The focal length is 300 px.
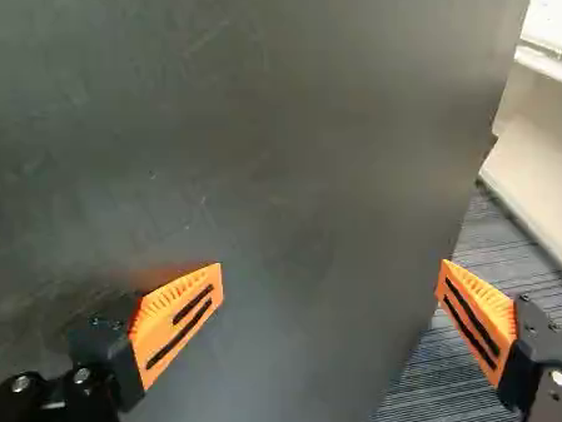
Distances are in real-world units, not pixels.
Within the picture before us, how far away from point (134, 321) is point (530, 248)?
147.5 centimetres

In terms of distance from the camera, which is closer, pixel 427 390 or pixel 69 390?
pixel 69 390

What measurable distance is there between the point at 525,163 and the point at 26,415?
161.4 centimetres

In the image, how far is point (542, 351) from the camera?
0.330 ft

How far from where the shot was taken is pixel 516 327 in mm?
109

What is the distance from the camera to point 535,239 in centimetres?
114.5

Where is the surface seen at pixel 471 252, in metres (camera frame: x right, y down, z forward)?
(0.800, 0.174, 1.165)

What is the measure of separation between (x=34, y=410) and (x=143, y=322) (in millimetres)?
39

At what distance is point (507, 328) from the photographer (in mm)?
111

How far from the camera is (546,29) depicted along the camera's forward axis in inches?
33.34

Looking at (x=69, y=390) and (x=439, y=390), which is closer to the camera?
(x=69, y=390)

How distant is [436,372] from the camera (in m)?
0.879

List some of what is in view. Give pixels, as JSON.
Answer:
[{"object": "door", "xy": [159, 77]}]

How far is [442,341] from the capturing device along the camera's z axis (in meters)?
0.940

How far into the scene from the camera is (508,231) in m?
1.200

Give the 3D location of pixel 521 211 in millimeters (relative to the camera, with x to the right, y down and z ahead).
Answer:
(1051, 0, 1177)

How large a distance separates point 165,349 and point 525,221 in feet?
4.794
